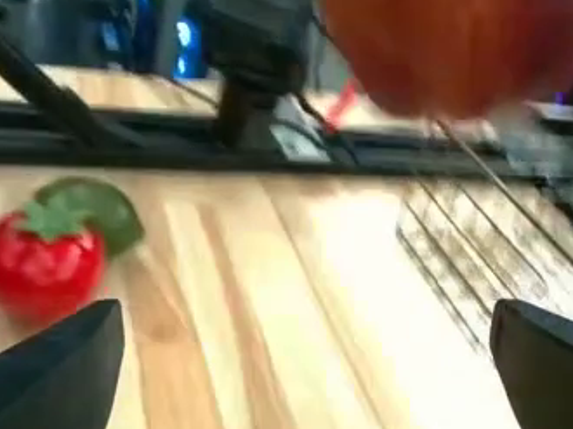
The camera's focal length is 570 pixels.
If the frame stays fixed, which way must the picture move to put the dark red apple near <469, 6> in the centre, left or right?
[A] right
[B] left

B

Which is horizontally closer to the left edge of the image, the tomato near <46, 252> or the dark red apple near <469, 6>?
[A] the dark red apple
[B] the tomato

B

